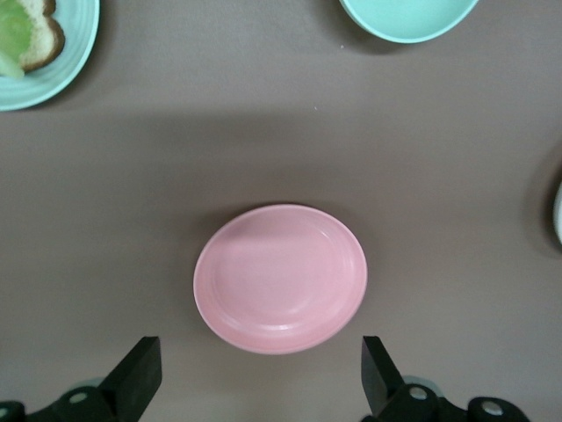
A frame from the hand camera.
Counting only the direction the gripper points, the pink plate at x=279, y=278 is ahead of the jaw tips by 9.5 inches.
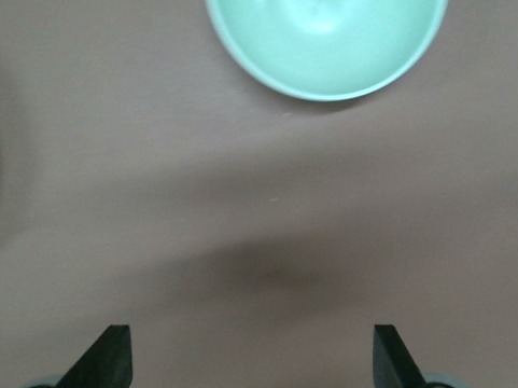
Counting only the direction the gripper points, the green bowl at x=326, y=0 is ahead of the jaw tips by 5.0 inches.
